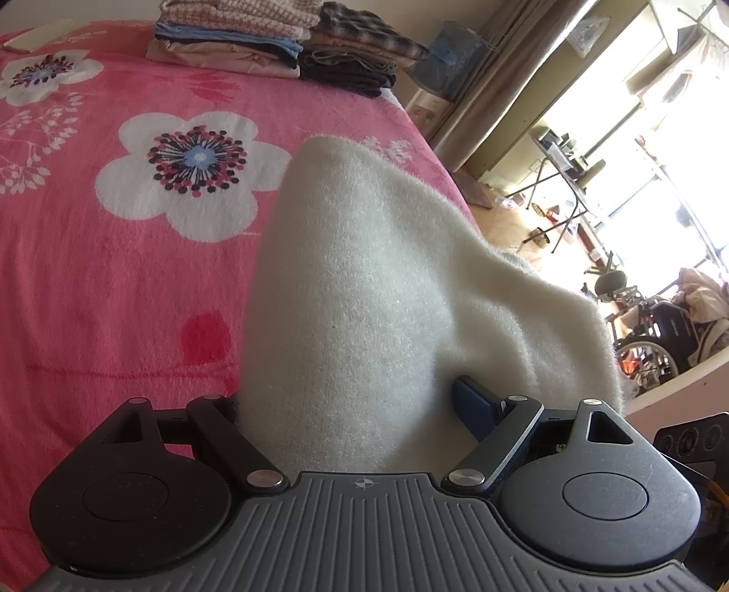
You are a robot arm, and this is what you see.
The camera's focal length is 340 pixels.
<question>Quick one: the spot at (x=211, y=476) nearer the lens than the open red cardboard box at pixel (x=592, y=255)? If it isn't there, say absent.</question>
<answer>absent</answer>
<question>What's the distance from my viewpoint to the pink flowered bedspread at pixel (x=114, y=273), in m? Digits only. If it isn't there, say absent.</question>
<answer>0.237</answer>
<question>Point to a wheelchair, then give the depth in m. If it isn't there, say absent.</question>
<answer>(x=655, y=337), 1.226 m</answer>
